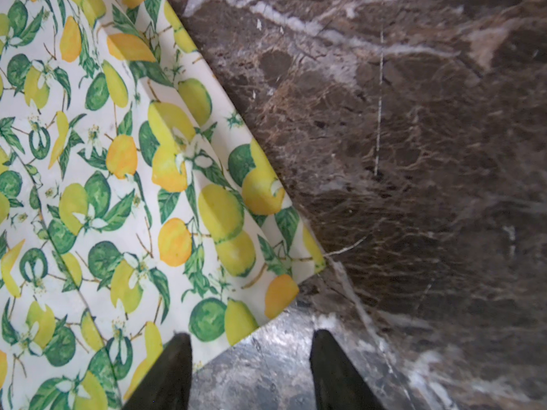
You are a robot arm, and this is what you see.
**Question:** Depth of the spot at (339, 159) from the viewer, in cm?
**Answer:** 12.6 centimeters.

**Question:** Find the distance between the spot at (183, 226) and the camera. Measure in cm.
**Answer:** 12.1 centimeters.

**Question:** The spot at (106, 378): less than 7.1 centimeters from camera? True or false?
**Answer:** False.

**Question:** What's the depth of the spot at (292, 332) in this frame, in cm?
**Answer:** 13.6 centimeters.

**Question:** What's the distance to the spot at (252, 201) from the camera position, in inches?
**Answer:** 5.1 inches.

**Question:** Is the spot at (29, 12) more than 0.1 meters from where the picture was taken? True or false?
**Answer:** True.

